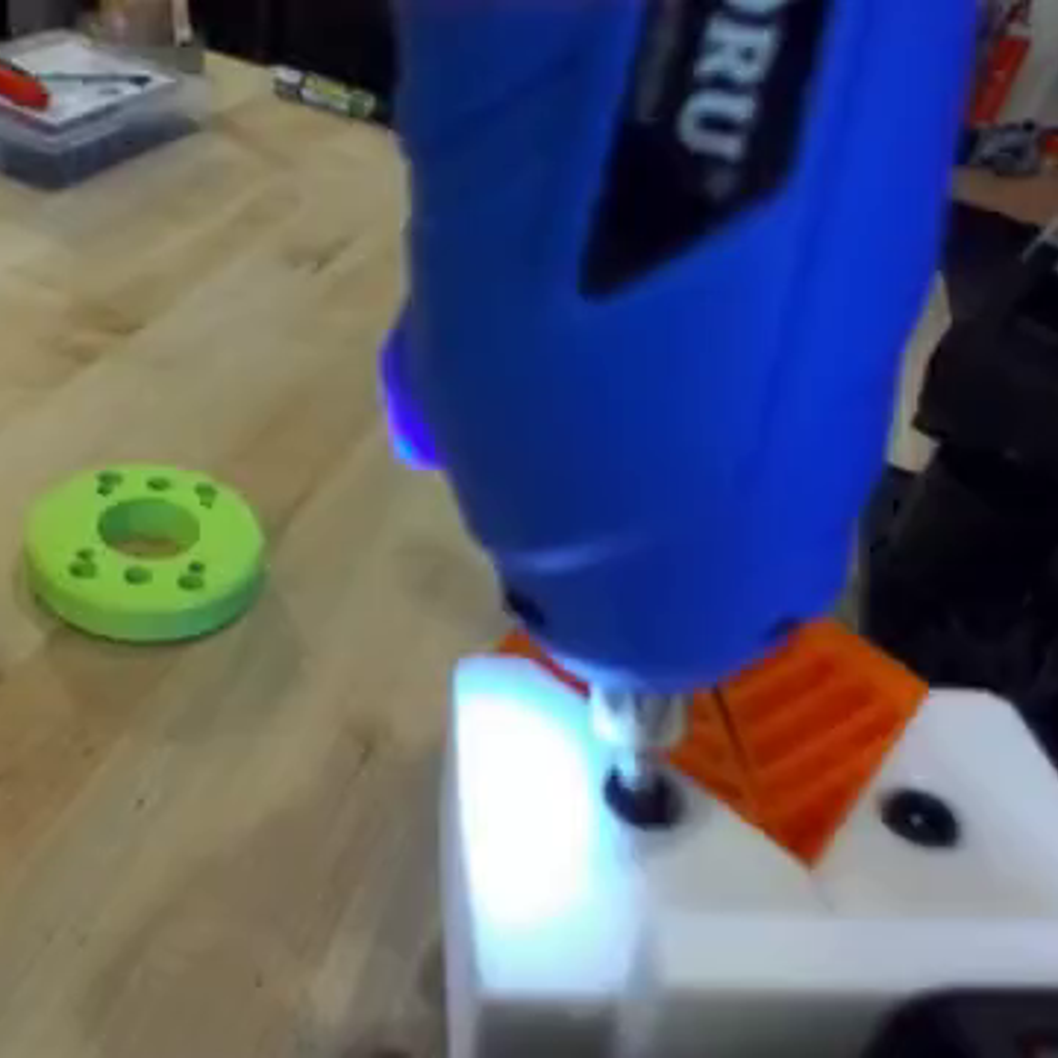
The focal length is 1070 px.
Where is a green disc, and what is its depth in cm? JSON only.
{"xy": [148, 545], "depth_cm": 42.3}
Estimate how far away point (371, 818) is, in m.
0.342
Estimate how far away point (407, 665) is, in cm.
40.0
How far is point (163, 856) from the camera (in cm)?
31.7
